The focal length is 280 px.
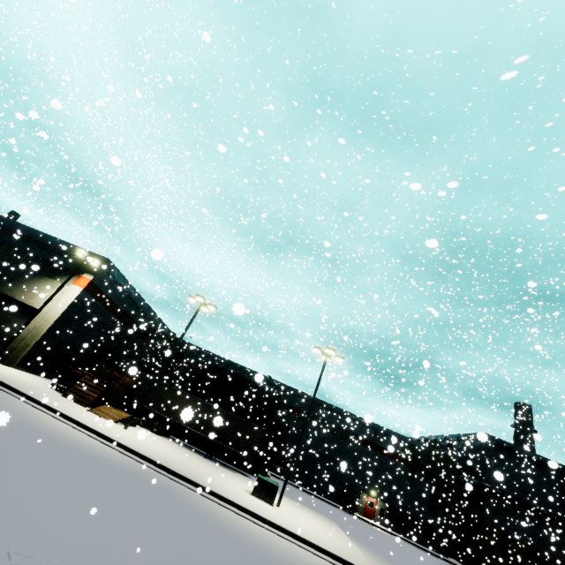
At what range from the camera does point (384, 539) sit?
26.3 metres

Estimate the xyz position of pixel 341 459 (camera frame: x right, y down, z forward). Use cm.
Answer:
(795, 2397, 3825)

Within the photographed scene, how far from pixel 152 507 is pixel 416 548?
36.7m

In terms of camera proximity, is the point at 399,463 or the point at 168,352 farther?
the point at 399,463

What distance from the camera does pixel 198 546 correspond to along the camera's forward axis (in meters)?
7.72

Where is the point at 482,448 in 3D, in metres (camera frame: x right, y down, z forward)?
(28.40, 23.64, 40.12)

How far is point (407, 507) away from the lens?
3597 cm

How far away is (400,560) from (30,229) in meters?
42.1

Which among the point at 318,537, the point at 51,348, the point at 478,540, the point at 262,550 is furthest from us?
the point at 478,540

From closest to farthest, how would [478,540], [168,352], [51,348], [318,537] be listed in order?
[168,352]
[318,537]
[51,348]
[478,540]

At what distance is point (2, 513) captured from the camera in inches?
211

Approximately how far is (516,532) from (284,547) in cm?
4354

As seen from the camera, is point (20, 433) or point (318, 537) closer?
point (20, 433)

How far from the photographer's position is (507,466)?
128 feet

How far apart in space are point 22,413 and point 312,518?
1710cm

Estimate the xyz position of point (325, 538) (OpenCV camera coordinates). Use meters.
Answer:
(2.15, 12.90, 14.21)

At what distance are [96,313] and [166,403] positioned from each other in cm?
1116

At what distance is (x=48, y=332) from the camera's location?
2320 cm

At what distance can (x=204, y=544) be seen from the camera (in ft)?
26.4

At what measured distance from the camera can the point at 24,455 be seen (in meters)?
8.29

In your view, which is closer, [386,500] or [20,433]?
[20,433]

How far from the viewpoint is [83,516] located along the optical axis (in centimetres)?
656

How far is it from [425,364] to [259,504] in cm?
1446
